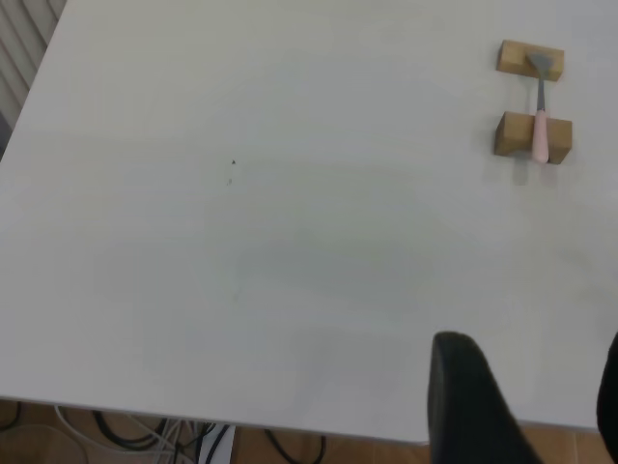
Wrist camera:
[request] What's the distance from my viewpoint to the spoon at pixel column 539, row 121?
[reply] 21.0 inches.
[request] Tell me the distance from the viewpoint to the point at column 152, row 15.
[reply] 25.0 inches.
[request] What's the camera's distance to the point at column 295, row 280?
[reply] 20.1 inches.
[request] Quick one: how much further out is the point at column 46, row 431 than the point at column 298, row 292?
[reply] 27.2 inches.
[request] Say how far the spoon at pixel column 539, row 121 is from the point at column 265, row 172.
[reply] 9.9 inches.
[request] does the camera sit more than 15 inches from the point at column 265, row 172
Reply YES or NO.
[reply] YES.
